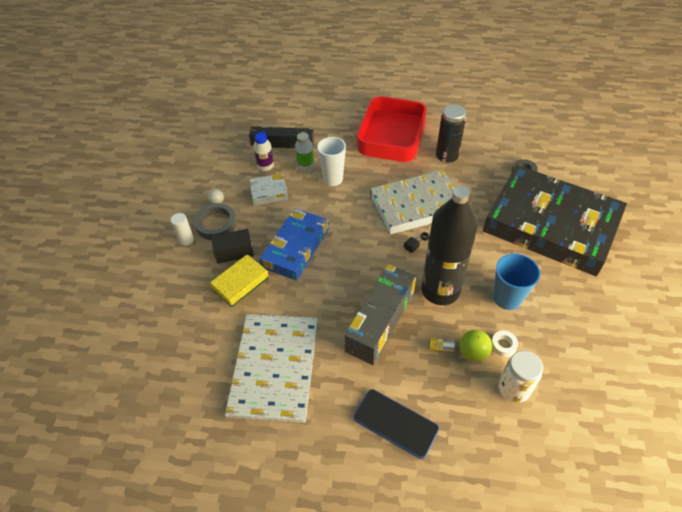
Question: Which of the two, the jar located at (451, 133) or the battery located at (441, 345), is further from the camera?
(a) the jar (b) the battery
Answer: a

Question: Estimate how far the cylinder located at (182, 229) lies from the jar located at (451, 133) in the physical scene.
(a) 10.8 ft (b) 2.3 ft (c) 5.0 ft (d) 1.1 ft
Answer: b

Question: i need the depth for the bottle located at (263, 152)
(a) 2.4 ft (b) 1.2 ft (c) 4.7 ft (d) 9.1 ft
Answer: c

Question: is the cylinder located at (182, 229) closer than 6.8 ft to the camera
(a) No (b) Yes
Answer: b

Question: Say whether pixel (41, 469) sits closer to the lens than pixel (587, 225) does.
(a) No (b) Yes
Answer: b

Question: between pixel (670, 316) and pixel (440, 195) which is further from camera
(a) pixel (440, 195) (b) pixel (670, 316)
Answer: a

